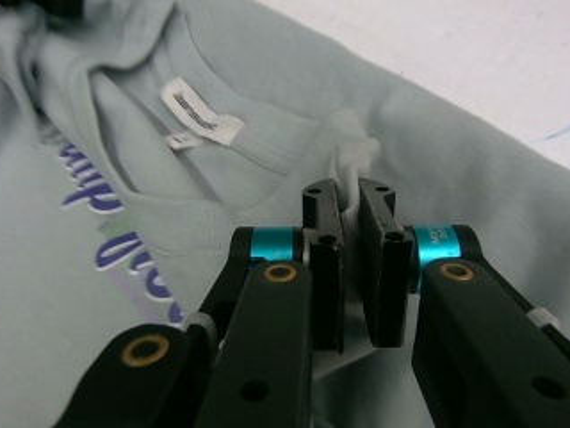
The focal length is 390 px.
What's the distance from my viewpoint to the printed lettering near (98, 205)? (in millimetres)

The estimated depth of the printed lettering near (98, 205) from the camera is 185 mm.

Can you tell how far the point at (426, 107) is from the camera? (in millimetres)

The camera is separated from the point at (426, 107) by 151 mm.

How far from the camera would you say the point at (118, 302) is? (in millimetres)

The point at (118, 302) lies at roughly 158 mm from the camera.

what depth is the point at (369, 357) at
(in millimetres)

From the viewpoint of this photo, the point at (369, 357) is 100 mm away.

Guess how far the point at (95, 263) is from the lens. (in millimetres)

The estimated depth of the point at (95, 263) from the camera is 170 mm.

Depth to the point at (31, 27), please. (in millimetres)

Relative to the camera, the point at (31, 27) sits at a depth of 195 mm.

Let me know the depth of the point at (148, 74). (in millimetres)

The range from the camera to the point at (148, 74) is 204 mm.

From the camera's point of view, is the point at (148, 116) more than 80 mm away?

yep

